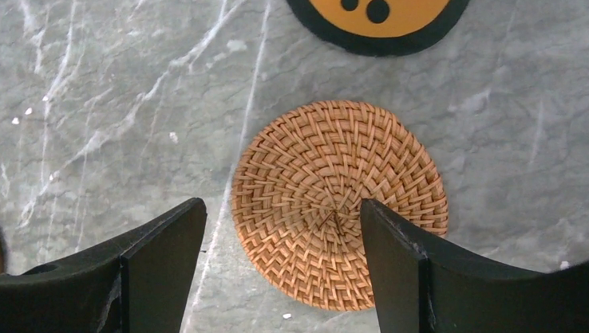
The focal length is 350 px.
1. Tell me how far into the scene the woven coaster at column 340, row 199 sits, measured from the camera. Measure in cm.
15.6 cm
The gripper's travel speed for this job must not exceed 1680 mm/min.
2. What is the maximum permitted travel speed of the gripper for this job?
1680 mm/min.
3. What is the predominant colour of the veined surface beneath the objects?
Grey.
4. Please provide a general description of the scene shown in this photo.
A round woven mat lies flat on a veined, stone-like surface, with the two dark jaws of a gripper visible at the lower part of the view. Part of another round item, orange with a dark border and dark spots, is visible at the top edge.
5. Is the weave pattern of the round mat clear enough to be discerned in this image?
Yes, the individual strands of the weave can be discerned.
